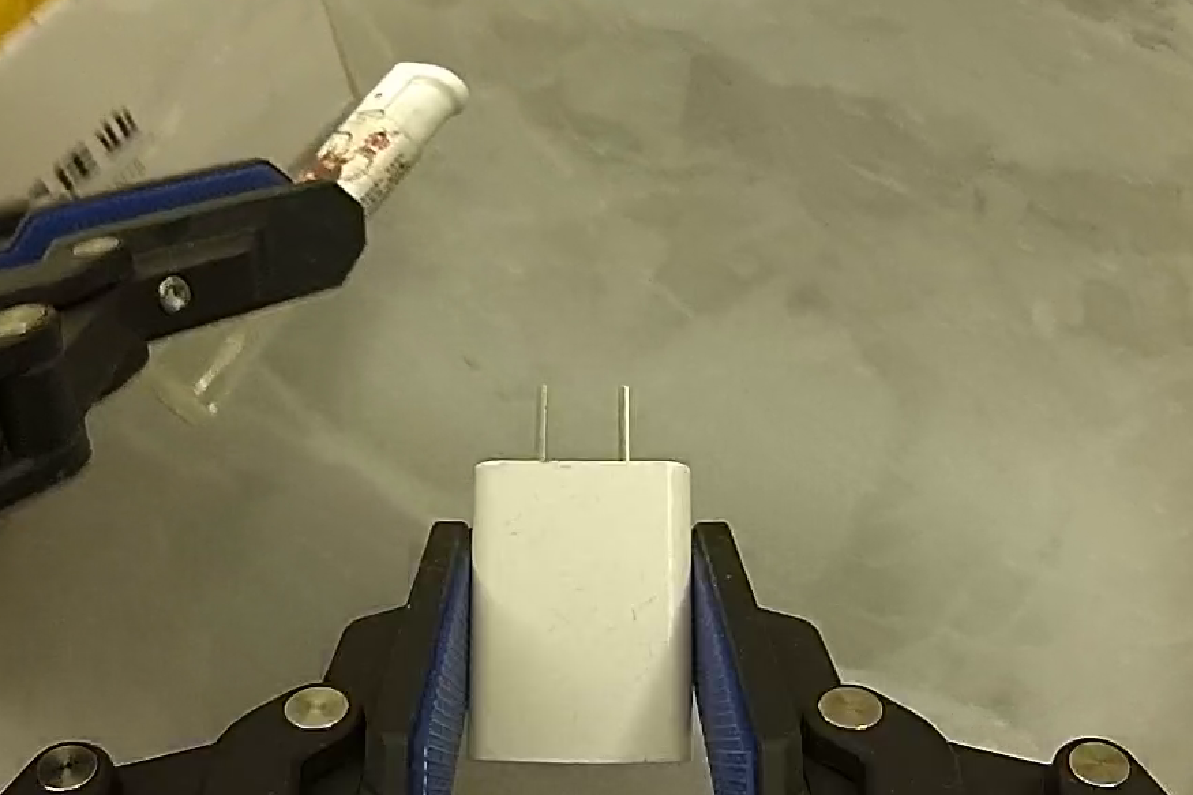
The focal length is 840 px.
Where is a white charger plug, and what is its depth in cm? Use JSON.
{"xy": [582, 597], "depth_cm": 10.7}
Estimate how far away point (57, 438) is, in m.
0.079
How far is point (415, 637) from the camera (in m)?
0.091
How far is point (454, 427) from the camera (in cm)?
24.9
